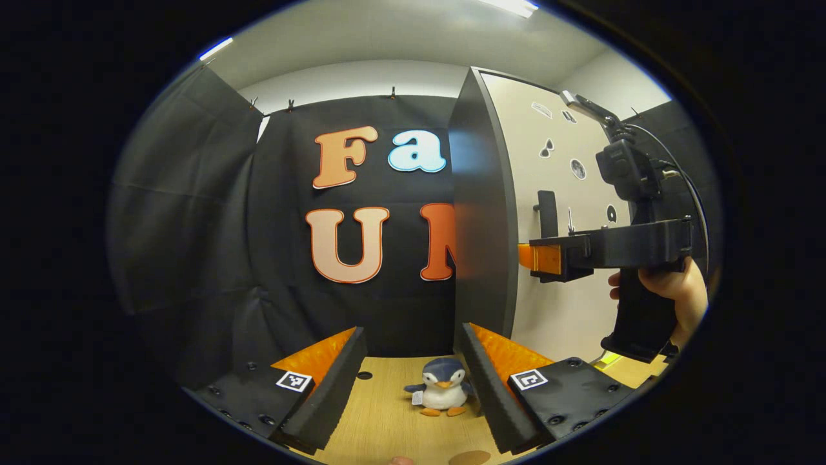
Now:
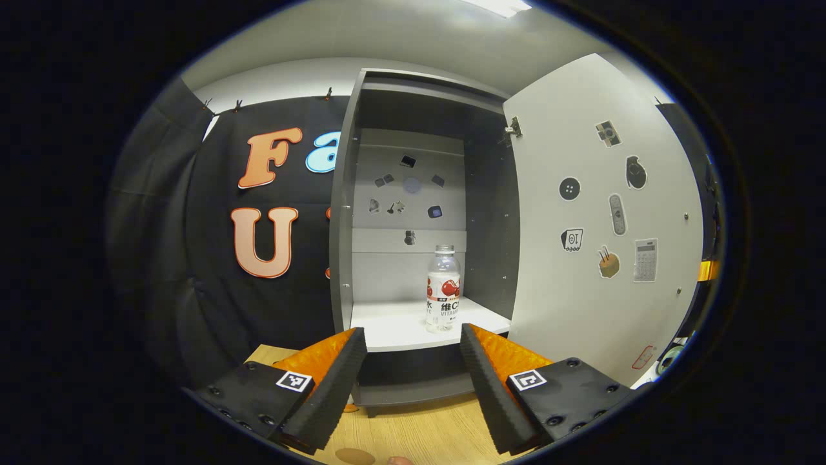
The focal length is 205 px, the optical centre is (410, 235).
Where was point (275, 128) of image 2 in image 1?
[344, 127]
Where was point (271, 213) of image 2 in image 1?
[357, 214]
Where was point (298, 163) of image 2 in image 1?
[380, 161]
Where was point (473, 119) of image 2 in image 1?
hidden
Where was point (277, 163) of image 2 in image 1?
[356, 161]
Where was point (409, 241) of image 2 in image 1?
hidden
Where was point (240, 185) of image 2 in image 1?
[315, 185]
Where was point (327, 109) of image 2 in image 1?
[396, 108]
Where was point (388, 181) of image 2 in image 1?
hidden
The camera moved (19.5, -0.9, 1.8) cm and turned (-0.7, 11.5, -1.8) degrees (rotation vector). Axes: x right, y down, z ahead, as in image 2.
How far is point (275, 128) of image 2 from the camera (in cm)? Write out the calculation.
Match in image 1: (344, 127)
Lens distortion: too large to triangulate
Estimated depth: about 67.6 cm
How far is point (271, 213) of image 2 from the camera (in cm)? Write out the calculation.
Match in image 1: (357, 214)
Lens distortion: too large to triangulate
Estimated depth: about 63.5 cm
